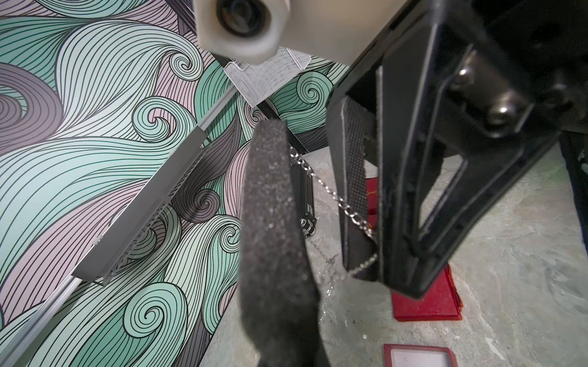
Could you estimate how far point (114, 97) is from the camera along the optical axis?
541 millimetres

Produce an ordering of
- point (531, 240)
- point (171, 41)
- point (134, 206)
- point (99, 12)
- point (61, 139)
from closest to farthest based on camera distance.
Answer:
point (531, 240)
point (134, 206)
point (61, 139)
point (99, 12)
point (171, 41)

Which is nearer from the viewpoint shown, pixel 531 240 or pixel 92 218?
pixel 531 240

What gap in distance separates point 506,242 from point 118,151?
819mm

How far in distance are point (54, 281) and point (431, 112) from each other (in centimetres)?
71.7

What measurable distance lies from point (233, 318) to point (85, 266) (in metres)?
0.38

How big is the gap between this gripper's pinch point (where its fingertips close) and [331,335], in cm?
37.0

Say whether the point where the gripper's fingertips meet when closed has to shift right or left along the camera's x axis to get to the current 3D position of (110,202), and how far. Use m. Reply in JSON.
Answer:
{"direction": "left", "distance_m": 0.455}

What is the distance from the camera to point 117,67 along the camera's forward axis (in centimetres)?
55.1

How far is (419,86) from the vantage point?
6.1cm

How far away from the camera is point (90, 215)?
495mm

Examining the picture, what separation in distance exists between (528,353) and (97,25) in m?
1.00

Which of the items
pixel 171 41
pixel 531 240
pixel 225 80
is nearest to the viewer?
pixel 531 240

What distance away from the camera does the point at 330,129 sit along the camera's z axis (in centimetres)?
10.2

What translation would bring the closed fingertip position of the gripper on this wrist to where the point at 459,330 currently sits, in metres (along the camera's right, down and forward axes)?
(0.231, 0.133, 0.186)

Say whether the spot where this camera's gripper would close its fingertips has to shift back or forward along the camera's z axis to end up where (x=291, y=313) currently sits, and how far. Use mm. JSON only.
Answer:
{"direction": "back", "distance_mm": 51}

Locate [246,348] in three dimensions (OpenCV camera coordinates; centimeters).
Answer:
(-10.7, 37.1, 50.5)

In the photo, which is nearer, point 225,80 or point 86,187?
point 86,187

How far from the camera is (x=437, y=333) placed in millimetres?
294

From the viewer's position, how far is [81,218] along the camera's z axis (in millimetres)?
484

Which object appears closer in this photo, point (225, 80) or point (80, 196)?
point (80, 196)

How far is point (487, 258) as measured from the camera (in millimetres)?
304

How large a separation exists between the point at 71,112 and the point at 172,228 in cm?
35.1

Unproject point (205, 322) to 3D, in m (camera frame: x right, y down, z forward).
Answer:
(-0.265, 0.394, 0.642)

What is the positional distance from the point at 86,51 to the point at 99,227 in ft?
1.35

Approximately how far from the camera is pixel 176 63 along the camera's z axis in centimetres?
64.7

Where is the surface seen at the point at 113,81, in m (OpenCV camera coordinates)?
(-0.467, -0.261, 0.543)
